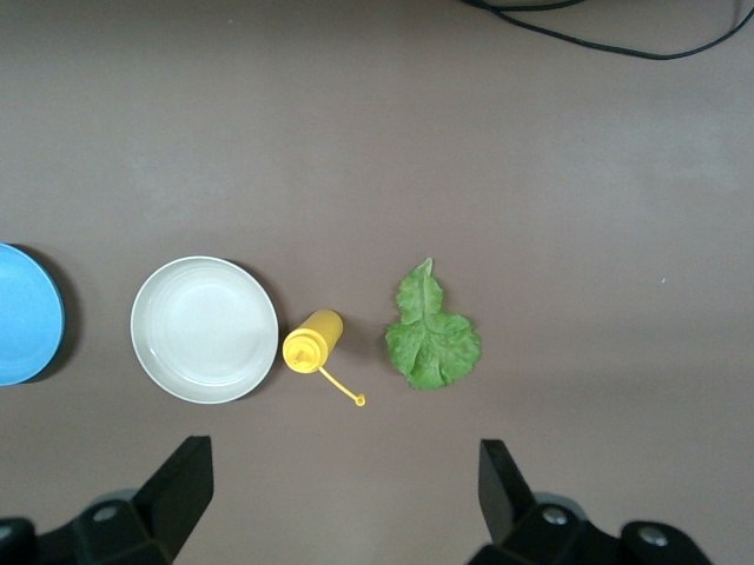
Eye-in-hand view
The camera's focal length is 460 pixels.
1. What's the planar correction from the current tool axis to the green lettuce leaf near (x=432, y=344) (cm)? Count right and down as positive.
[+8.3, +6.7]
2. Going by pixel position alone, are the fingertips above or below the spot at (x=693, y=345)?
below
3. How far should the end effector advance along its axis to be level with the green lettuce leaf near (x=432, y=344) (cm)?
42.0
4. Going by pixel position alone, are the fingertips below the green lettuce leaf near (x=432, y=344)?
yes
